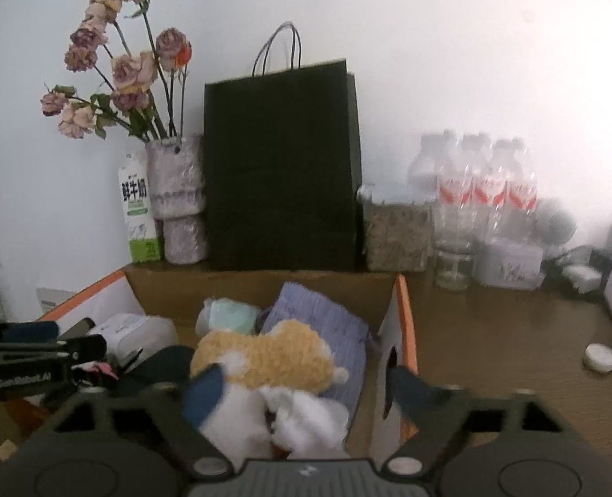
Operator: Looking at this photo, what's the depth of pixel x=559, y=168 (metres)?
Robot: 0.466 metres.
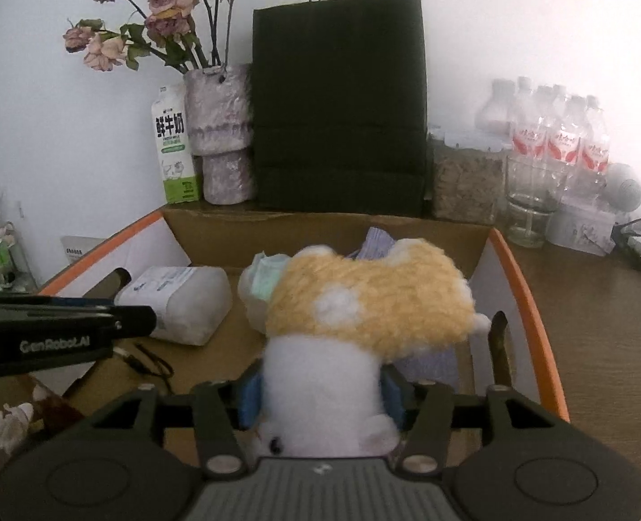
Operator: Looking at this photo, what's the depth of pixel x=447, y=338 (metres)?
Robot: 0.127 metres.
